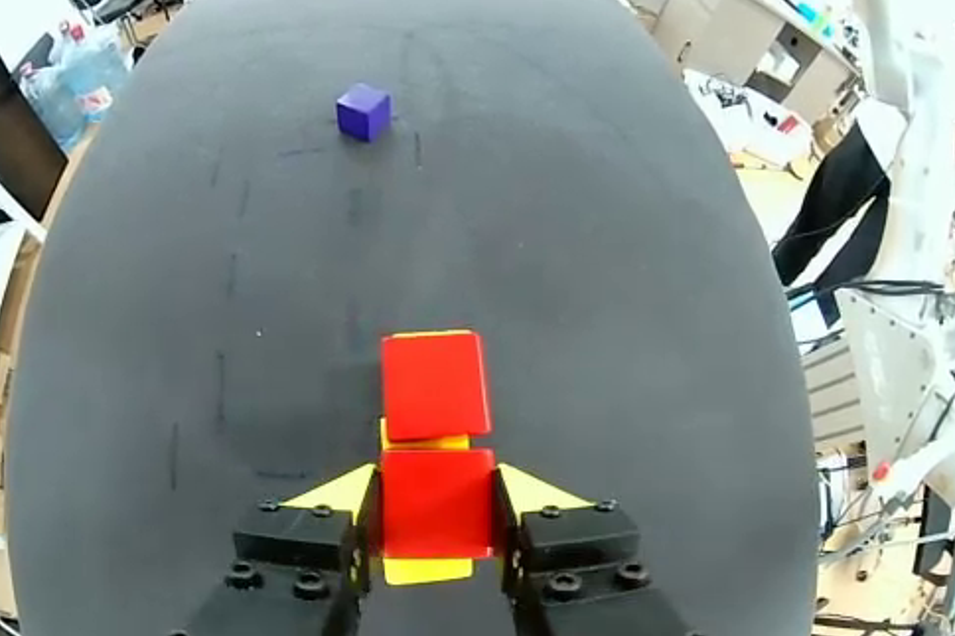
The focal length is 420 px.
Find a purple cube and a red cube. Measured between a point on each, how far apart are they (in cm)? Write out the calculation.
Purple cube: at (366, 105), depth ≈ 28.0 cm
Red cube: at (431, 372), depth ≈ 12.0 cm
Offset across the image ≈ 17.9 cm
Depth offset = 28.0 − 12.0 = 16.0 cm
Total distance = √(offset across the image² + depth offset²) = √(17.9² + 16.0²) = 24.0 cm
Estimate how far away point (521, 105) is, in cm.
33.9
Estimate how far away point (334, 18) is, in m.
0.38
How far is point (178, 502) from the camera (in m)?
0.20
